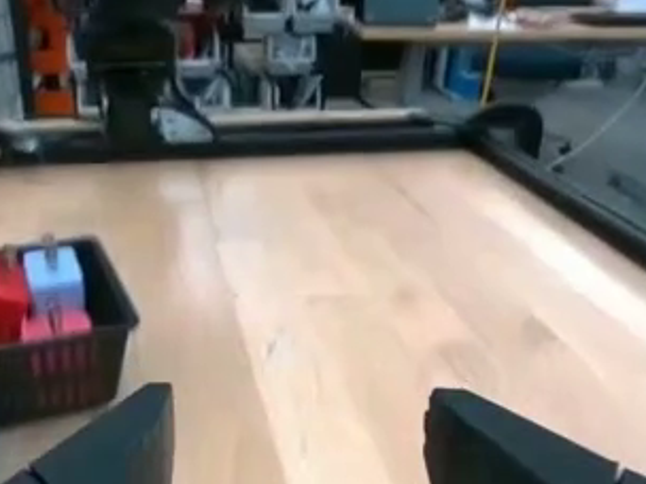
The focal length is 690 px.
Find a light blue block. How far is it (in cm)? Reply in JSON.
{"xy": [54, 277], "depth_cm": 35.1}
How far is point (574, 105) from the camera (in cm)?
416.1
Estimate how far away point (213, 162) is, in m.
0.71
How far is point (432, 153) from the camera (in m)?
0.74
